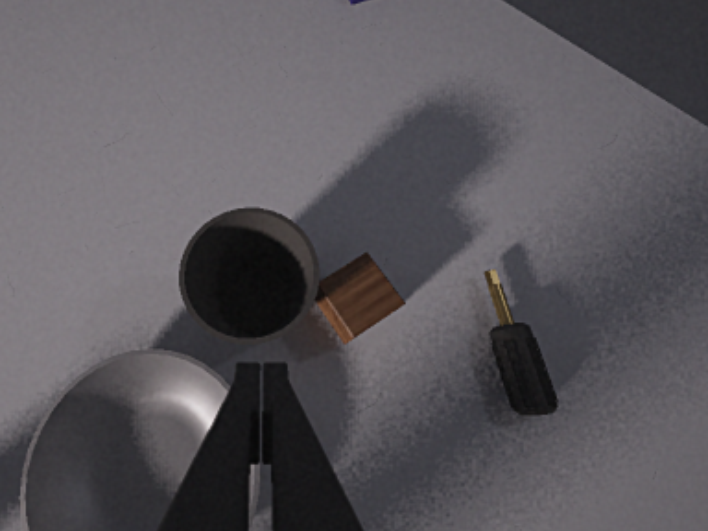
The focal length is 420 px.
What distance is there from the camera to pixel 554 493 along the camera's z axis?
0.30 metres

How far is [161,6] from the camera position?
35.2 centimetres

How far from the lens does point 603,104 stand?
0.39 metres

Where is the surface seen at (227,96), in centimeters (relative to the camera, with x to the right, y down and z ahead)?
(-11.3, -14.7, 33.6)

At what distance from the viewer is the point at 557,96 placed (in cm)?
38.6

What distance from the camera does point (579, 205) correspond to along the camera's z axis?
358 millimetres

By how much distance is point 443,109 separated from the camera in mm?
365

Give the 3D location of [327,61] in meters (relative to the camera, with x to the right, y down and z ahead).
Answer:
(-0.029, -0.183, 0.362)

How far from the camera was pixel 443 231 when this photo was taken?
33.4 centimetres

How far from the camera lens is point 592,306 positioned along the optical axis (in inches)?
13.24
